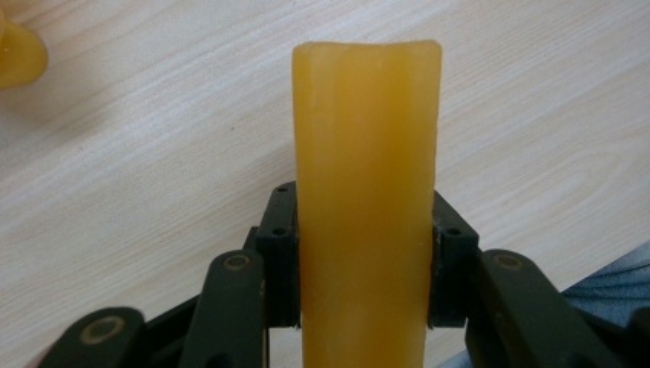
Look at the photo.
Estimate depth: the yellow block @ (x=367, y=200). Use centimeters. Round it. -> around 7 cm
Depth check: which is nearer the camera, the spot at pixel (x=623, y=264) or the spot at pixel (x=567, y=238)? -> the spot at pixel (x=567, y=238)
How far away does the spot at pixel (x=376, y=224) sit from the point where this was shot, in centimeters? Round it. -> around 7 cm
